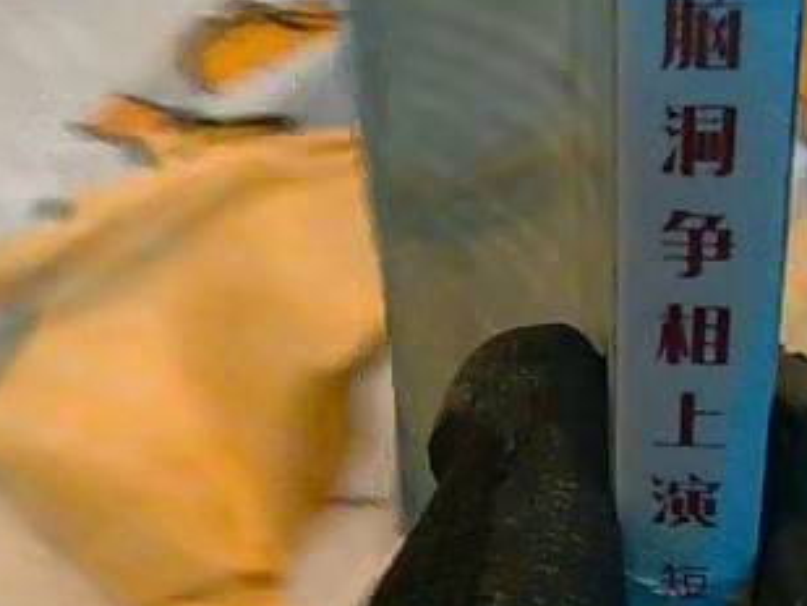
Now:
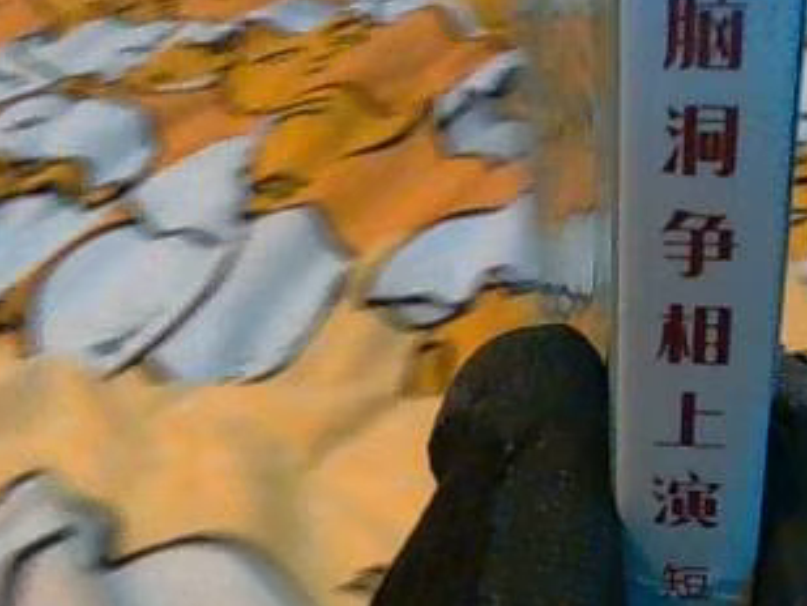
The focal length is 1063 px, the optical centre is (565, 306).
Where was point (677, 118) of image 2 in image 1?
moved
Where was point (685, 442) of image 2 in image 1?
moved
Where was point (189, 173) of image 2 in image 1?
hidden
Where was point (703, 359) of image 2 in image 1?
moved
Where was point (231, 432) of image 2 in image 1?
hidden
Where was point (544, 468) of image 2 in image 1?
on the gripper
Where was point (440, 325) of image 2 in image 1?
out of view
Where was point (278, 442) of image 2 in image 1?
hidden
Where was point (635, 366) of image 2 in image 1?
moved
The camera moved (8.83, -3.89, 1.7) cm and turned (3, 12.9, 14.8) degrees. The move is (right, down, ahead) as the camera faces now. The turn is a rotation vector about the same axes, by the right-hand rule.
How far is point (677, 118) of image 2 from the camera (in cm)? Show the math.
Match in image 1: it moved, so can't triangulate
Depth by eye ~ 6.2 cm
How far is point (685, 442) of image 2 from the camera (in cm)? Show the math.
Match in image 1: it moved, so can't triangulate
Depth by eye ~ 6.7 cm
